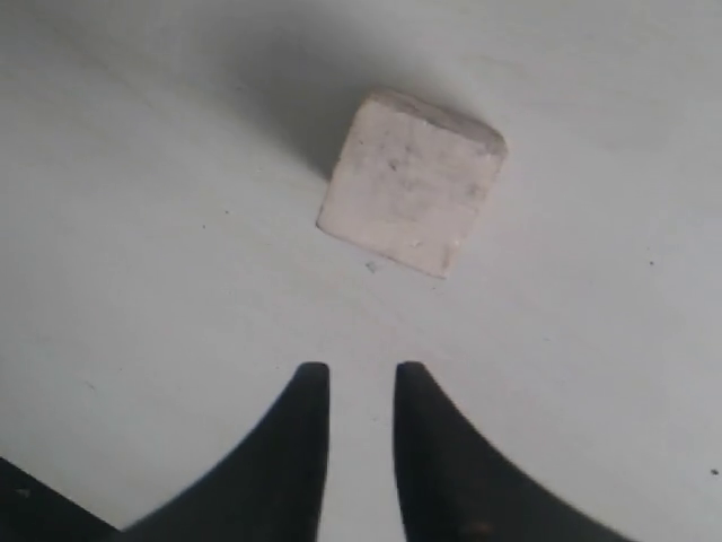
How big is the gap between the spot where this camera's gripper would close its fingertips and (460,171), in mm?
61

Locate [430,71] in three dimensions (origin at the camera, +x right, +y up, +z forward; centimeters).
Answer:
(2.2, 5.4, 17.0)

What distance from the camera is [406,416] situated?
0.325ft

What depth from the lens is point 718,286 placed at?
6.86 inches

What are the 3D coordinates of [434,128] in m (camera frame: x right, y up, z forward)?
(0.019, 0.030, 0.138)

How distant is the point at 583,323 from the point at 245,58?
142 mm

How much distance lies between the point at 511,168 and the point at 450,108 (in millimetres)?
27

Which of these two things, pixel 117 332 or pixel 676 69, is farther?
pixel 117 332

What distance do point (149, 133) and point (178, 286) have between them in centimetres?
5.8

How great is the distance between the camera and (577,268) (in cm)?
18.1

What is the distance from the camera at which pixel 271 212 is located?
7.76 inches

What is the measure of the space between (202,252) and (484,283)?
0.339ft

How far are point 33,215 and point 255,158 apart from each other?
0.096m

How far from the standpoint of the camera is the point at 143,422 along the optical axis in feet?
0.790

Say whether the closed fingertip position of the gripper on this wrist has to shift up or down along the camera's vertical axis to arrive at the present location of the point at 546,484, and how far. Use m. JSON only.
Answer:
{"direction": "down", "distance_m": 0.057}

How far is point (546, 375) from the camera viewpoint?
0.196m

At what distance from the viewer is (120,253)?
0.215 m

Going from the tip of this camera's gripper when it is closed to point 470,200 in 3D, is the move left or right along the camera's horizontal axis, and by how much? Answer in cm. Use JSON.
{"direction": "right", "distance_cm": 2.9}

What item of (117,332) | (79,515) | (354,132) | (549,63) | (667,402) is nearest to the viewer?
(354,132)

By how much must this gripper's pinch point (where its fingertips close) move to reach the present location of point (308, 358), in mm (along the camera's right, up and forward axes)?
(-19, -10, 94)

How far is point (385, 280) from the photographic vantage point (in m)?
0.197

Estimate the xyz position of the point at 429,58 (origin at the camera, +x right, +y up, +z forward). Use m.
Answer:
(0.021, 0.058, 0.169)

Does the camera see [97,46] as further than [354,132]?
Yes

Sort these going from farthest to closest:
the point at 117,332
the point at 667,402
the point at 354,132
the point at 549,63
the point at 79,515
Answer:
the point at 79,515, the point at 117,332, the point at 667,402, the point at 549,63, the point at 354,132

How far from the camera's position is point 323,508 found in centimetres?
23.7

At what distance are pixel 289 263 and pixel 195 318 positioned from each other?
4.7 centimetres
